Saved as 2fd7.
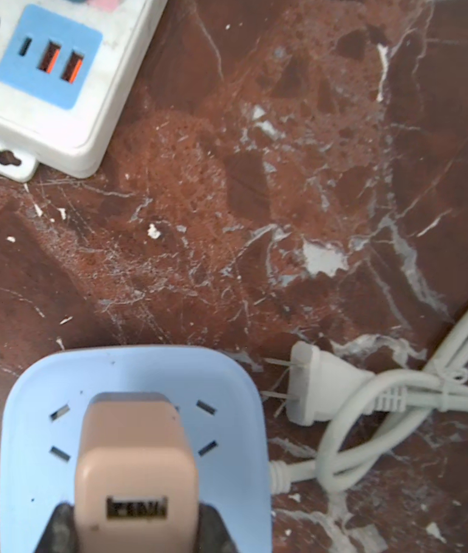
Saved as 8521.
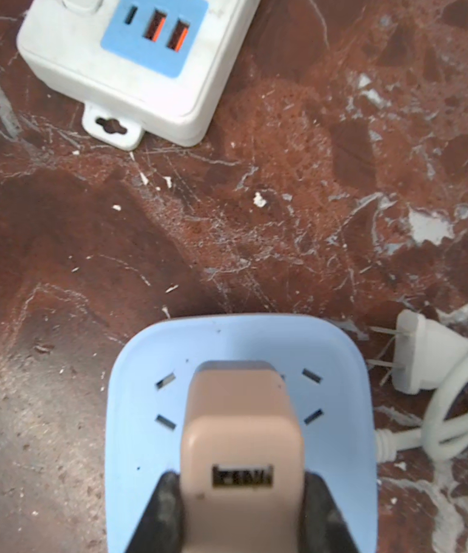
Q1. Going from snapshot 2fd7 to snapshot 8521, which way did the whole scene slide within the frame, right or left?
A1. right

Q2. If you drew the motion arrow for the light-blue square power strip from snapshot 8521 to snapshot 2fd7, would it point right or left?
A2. left

